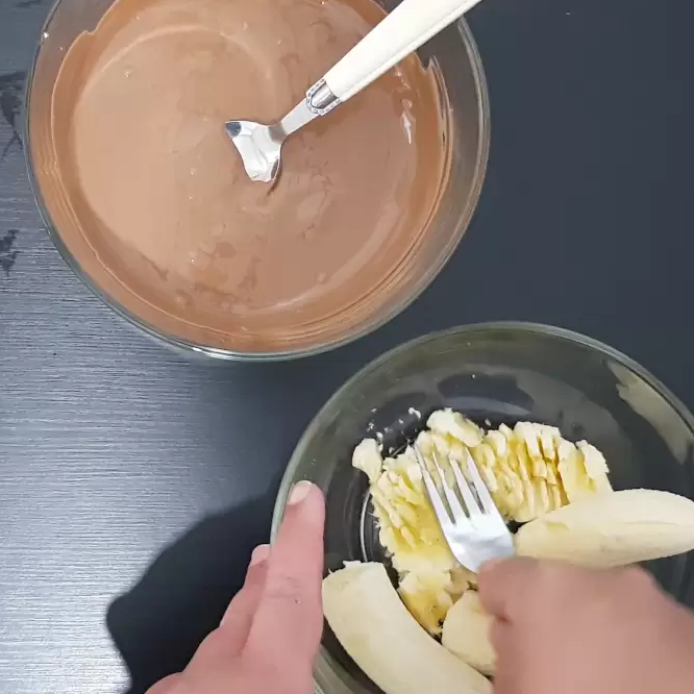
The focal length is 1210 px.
1. What's the depth of the metal spoon in this frame in mm?
441 millimeters.
2. Let me know the depth of the clear glass bowl near (506, 396). Measure in mm.
545 millimeters.
3. Report the depth value at the melted milk chocolate. Measure in mm.
493 millimeters.
